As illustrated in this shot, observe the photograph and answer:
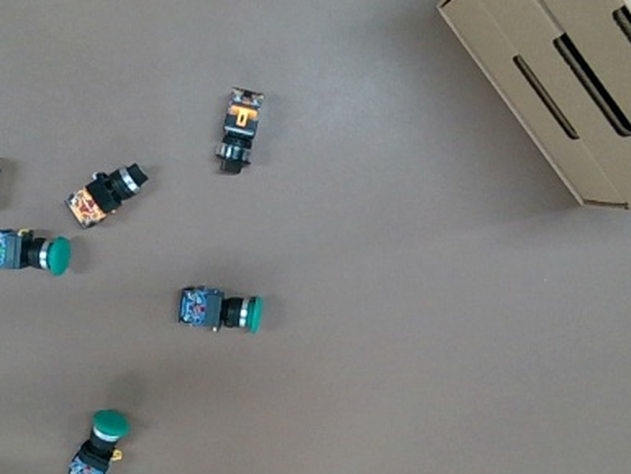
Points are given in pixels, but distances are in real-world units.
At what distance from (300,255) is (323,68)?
181 mm

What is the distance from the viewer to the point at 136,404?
641 millimetres

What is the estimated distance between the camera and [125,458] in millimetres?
647

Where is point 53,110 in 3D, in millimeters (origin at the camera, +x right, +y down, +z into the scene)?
(-254, -122, 604)

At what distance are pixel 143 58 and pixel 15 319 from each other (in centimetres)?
29.1

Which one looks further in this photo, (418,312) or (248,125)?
(418,312)

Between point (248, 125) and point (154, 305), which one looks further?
point (154, 305)

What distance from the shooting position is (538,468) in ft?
2.24

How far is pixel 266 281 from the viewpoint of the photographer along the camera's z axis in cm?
63.8

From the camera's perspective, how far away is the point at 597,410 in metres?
0.68

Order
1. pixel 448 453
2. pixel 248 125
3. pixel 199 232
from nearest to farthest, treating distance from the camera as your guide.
pixel 248 125 → pixel 199 232 → pixel 448 453

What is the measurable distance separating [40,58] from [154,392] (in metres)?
0.35

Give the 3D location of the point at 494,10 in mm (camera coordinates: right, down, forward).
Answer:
(141, -179, 527)

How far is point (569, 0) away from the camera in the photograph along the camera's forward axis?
1.413ft

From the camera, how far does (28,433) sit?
2.086ft

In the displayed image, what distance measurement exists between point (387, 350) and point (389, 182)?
17.0 centimetres

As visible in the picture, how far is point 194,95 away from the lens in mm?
613

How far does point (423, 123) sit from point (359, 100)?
0.217 feet

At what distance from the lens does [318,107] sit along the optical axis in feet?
2.05

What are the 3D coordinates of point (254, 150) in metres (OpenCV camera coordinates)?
(-0.060, -0.084, 0.623)

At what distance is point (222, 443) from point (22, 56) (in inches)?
17.13

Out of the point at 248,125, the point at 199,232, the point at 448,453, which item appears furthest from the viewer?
the point at 448,453
